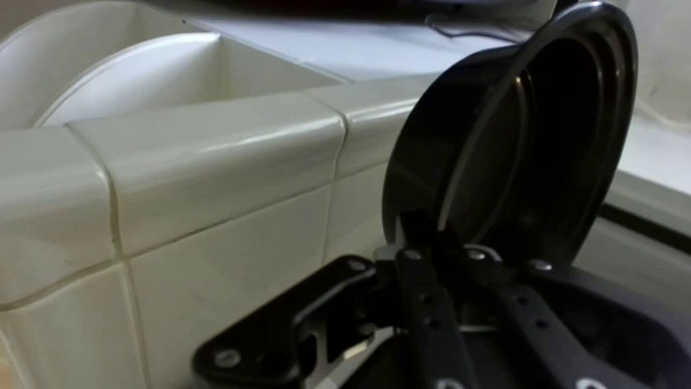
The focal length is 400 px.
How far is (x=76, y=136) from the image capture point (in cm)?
19.4

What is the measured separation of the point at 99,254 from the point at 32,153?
0.053 metres

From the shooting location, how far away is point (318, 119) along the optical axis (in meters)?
0.270

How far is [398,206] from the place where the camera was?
18.3 centimetres

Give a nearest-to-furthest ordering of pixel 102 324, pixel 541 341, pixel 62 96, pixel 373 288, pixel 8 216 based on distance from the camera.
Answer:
pixel 541 341 → pixel 373 288 → pixel 8 216 → pixel 102 324 → pixel 62 96

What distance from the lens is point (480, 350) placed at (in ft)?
0.291

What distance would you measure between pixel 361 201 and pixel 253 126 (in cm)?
13.3

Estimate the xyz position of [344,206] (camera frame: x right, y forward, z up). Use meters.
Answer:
(-0.003, 0.329, -0.009)

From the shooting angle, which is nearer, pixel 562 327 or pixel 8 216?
pixel 562 327

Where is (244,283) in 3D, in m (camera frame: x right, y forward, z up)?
(-0.072, 0.276, -0.061)

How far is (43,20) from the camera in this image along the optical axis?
0.594 meters

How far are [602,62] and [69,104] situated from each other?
49.2 centimetres

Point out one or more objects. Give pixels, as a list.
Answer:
- bowl (432, 157)

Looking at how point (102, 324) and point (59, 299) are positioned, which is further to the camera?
point (102, 324)

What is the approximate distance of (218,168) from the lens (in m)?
0.216

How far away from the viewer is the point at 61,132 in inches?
7.67

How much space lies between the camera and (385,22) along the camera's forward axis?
0.879 m
